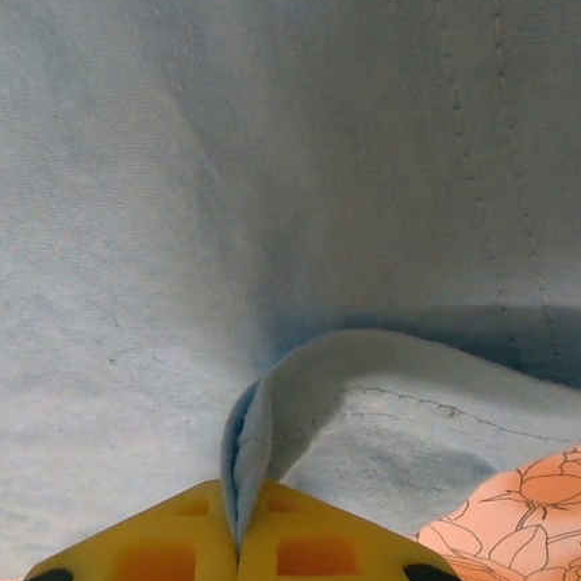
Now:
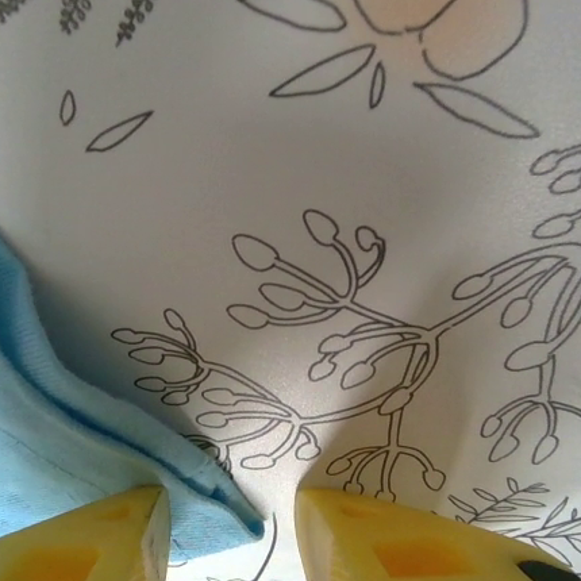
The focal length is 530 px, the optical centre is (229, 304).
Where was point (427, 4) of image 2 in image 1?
out of view
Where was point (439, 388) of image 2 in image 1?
out of view
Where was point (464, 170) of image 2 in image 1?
out of view
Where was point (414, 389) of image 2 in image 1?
out of view
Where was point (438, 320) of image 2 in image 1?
out of view
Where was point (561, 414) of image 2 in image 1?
out of view
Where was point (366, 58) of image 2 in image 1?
out of view
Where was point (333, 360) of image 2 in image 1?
out of view
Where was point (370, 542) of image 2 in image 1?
on the gripper
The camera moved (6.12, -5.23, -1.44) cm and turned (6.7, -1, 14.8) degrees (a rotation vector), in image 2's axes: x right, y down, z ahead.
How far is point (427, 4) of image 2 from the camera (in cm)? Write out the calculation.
Match in image 1: out of view, so can't triangulate
Estimated depth ≈ 4.9 cm
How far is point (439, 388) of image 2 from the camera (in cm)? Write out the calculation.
Match in image 1: out of view, so can't triangulate
Estimated depth ≈ 7.3 cm
